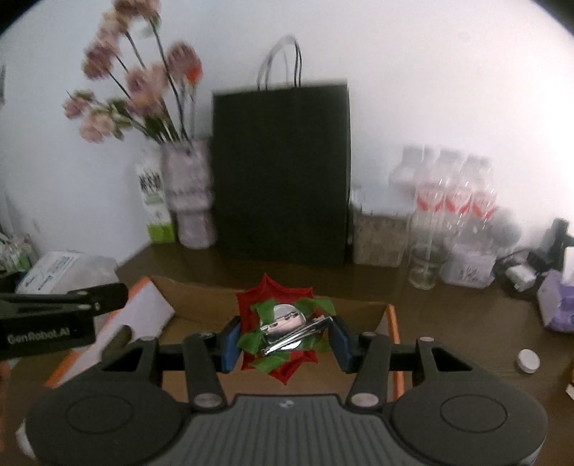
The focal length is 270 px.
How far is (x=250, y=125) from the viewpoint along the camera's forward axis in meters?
0.422

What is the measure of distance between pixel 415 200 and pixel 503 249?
0.239 metres

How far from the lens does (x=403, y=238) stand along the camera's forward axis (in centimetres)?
44.6

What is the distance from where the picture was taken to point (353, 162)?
1.664 ft

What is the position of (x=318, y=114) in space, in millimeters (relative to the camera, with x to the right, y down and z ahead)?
(48, -229, 377)

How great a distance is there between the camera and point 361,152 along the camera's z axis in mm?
492

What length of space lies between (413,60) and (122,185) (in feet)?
2.754

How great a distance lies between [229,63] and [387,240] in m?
0.495

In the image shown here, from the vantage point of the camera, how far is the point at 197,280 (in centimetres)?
47.4

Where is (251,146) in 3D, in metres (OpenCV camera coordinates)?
(-0.064, -0.198, 0.437)

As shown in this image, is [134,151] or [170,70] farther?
[134,151]

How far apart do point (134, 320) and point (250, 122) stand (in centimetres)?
36.6

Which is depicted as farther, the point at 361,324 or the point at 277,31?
the point at 277,31

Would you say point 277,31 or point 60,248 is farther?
point 60,248

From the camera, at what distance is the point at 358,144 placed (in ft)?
1.594

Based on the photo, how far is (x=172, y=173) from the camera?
19.25 inches

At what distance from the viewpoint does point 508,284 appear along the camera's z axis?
0.402 metres
